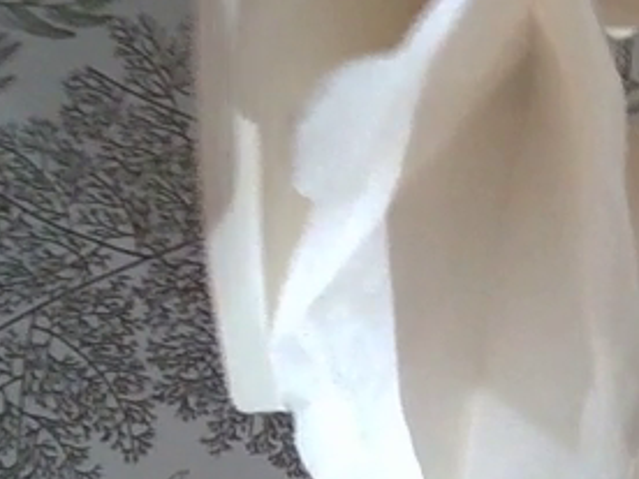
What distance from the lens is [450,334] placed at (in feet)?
0.65

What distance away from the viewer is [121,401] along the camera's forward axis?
0.665 ft

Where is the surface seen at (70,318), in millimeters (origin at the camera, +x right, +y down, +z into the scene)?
(-54, 18, 206)

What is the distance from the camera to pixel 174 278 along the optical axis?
20.5 centimetres

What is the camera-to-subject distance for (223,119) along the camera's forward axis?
96 millimetres

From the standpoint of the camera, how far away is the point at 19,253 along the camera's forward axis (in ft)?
0.69

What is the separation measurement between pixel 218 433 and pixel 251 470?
0.01 meters

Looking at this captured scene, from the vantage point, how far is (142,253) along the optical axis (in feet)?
0.68

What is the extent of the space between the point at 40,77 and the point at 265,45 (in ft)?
0.43

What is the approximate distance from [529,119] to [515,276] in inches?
1.36

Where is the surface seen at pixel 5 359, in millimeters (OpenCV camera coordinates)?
(-67, 27, 206)

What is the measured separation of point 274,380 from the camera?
0.12 m

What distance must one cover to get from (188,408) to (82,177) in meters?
0.06

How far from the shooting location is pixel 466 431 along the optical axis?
7.62 inches

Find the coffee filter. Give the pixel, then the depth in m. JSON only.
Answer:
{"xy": [450, 292], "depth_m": 0.198}
